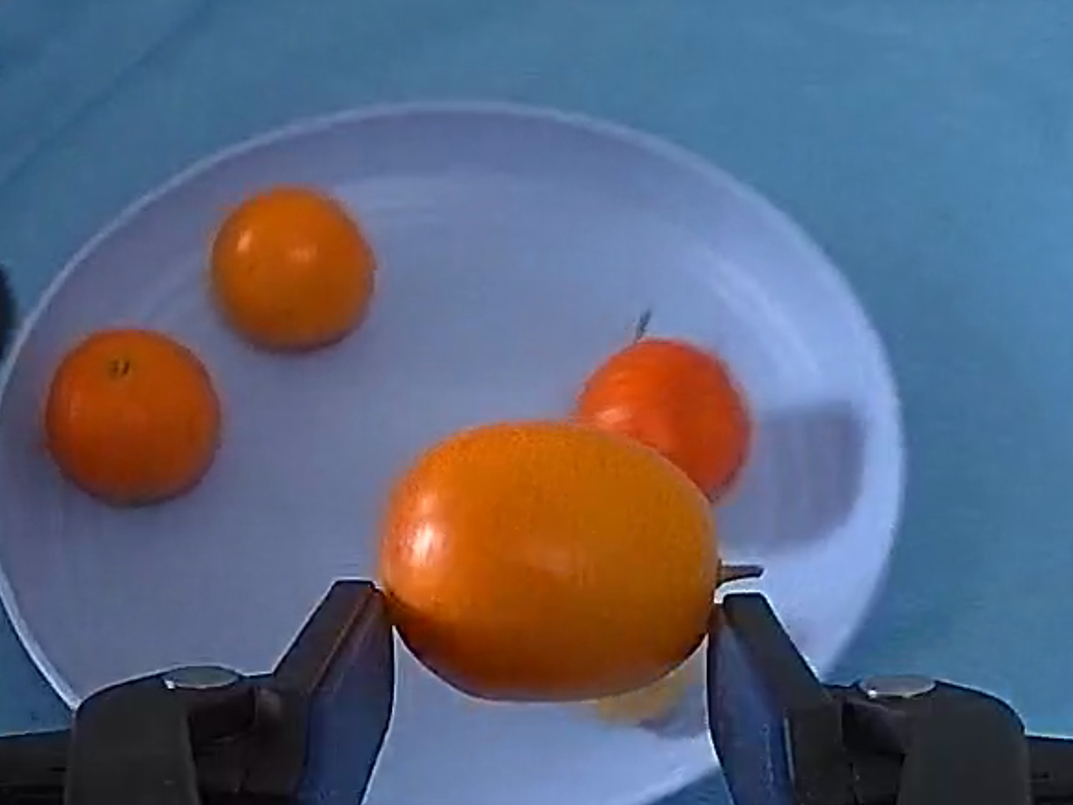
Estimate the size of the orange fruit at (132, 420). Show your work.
True size ≈ 3.7 cm
Edge pixels: (132, 328), (132, 504)
Size in pixels = 504 - 328 = 176 px
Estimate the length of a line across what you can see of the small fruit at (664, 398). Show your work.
True size ≈ 3.5 cm
Edge pixels: (604, 362), (748, 449)
Size in pixels = √((748 - 604)² + (449 - 362)²) = 168 px
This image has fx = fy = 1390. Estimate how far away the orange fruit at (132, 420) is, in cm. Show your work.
Distance from the camera = focal length × true size / size in pixels = 1390 × 3.7 / 176 = 29.2 cm
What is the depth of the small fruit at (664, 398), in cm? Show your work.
Distance from the camera = focal length × true size / size in pixels = 1390 × 3.5 / 168 = 29.0 cm
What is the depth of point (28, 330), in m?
0.30
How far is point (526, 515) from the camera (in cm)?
13.0
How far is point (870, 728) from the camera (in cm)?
9.6
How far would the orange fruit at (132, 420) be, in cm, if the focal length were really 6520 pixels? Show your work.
Distance from the camera = focal length × true size / size in pixels = 6520 × 3.7 / 176 = 137.1 cm
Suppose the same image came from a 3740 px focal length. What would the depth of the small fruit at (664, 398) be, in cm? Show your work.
Distance from the camera = focal length × true size / size in pixels = 3740 × 3.5 / 168 = 77.9 cm
